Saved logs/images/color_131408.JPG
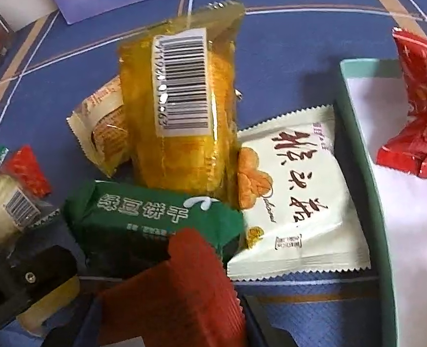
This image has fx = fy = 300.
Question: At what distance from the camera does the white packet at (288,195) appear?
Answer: 13.5 cm

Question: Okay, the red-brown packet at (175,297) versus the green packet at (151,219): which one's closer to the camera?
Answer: the red-brown packet

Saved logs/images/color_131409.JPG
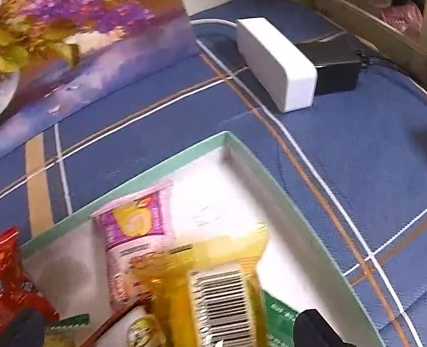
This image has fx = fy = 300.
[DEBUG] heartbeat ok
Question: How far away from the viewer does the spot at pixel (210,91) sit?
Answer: 30.5 cm

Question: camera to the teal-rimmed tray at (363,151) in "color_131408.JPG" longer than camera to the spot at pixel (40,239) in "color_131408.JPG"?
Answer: no

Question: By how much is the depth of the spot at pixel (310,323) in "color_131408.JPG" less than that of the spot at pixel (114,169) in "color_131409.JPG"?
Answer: 14.4 cm

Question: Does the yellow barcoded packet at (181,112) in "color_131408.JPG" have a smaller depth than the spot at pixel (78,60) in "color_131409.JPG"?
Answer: yes

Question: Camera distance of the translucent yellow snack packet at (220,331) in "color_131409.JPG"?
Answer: 11.5 cm

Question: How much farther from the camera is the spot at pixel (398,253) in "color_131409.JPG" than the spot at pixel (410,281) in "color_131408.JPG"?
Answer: 6.9 cm

